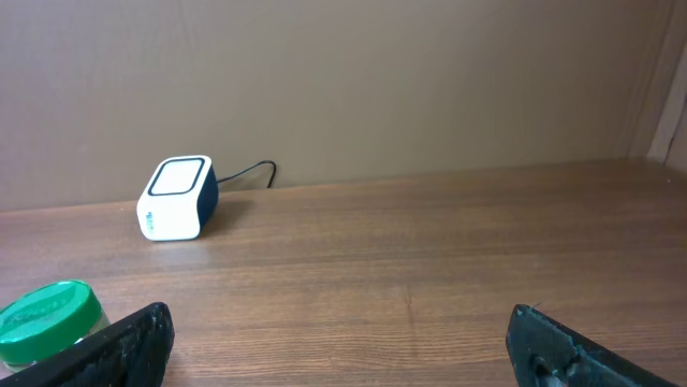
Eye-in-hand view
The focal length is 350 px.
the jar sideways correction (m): 0.210 to the left
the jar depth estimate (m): 0.255
